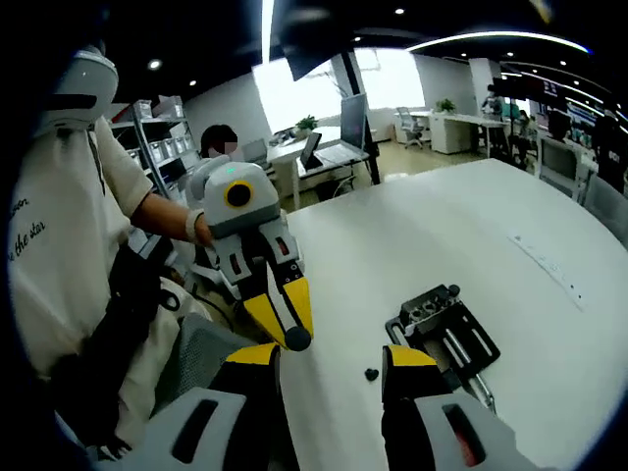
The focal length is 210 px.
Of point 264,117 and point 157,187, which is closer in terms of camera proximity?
point 157,187

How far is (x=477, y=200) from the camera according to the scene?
502 mm

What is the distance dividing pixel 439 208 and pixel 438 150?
3.317 meters

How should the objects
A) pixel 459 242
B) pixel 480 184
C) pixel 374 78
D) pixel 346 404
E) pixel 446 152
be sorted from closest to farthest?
pixel 346 404 < pixel 459 242 < pixel 480 184 < pixel 446 152 < pixel 374 78

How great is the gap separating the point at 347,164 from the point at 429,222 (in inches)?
13.99

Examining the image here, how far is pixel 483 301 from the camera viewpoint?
0.277 m

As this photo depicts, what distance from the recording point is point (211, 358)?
9.03 inches

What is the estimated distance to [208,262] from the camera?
1.014m

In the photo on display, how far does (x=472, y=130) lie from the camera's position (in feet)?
8.210

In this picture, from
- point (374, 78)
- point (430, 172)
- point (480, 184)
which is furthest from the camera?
point (374, 78)

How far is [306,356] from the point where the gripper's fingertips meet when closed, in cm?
20.7

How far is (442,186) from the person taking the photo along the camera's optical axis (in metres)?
0.614

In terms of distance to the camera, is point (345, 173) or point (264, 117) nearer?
point (345, 173)

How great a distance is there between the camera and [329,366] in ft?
0.910

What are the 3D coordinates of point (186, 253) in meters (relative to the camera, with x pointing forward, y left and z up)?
(0.966, 0.757, -0.025)

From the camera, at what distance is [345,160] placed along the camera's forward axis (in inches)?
26.72

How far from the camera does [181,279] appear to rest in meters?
1.524

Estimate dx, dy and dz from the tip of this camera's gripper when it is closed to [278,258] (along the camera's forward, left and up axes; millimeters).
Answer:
(60, 46, 53)

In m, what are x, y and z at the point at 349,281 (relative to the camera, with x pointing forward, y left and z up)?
(0.406, -0.050, -0.063)

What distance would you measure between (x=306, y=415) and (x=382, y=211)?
1.735 feet

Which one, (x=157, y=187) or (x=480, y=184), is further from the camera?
(x=157, y=187)

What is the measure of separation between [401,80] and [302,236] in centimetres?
462.9

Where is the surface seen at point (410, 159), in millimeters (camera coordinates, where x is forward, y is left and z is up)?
(2896, -1373, 1429)

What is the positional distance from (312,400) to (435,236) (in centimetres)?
41.8

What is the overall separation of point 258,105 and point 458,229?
13.930ft

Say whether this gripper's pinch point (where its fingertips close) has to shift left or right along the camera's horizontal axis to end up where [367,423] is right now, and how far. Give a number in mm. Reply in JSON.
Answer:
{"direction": "right", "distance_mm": 52}

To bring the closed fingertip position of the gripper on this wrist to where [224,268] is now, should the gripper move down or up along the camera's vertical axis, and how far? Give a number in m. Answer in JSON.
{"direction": "up", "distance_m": 0.044}
